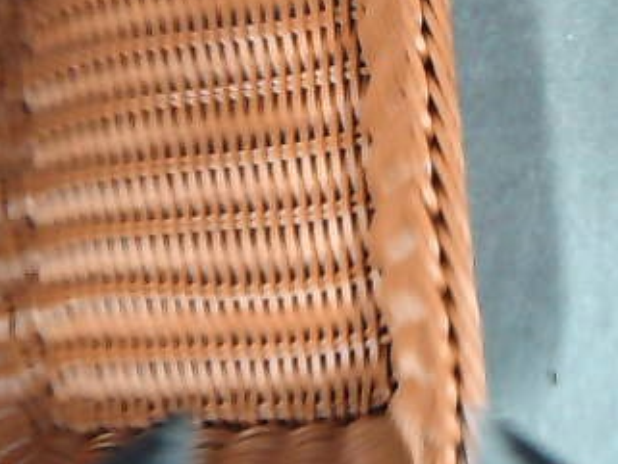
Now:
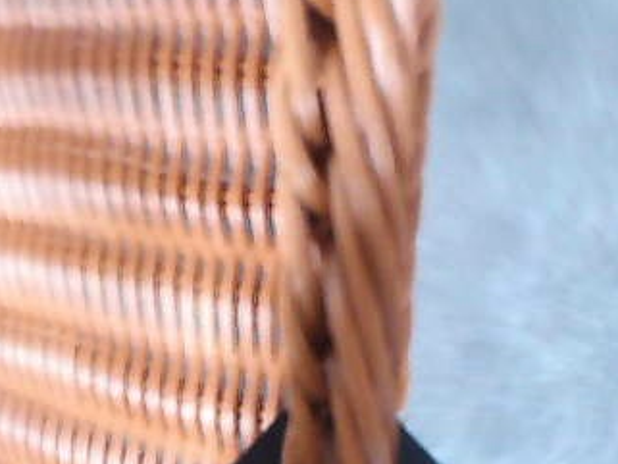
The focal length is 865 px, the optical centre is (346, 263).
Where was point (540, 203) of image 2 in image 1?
hidden
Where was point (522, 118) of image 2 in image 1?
hidden
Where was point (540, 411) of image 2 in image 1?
hidden
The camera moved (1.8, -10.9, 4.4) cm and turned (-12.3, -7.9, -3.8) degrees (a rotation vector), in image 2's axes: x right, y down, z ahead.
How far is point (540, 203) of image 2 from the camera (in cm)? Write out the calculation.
Same point in image 1: hidden, so can't triangulate
Depth ≈ 22.7 cm
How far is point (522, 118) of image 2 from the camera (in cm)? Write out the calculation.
Same point in image 1: hidden, so can't triangulate
Depth ≈ 22.4 cm
